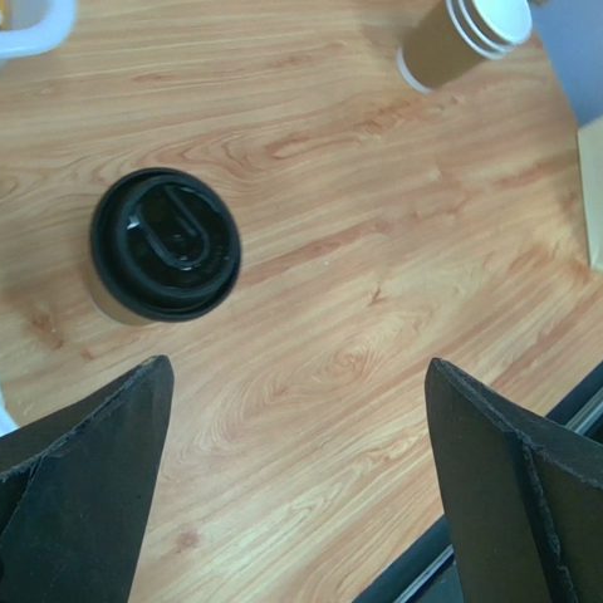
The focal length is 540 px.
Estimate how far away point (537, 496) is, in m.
0.08
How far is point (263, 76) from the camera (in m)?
0.49
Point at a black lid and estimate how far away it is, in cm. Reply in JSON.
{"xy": [165, 244], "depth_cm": 29.7}
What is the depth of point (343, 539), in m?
0.43
